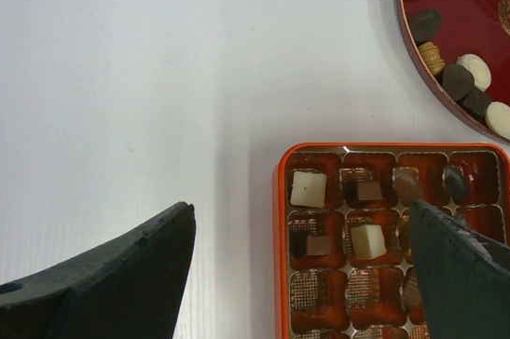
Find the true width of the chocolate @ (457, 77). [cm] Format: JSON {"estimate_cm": 3}
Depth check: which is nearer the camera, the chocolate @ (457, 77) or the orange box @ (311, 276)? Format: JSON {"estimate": "orange box"}
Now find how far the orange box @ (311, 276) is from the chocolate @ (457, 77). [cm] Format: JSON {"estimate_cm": 22}
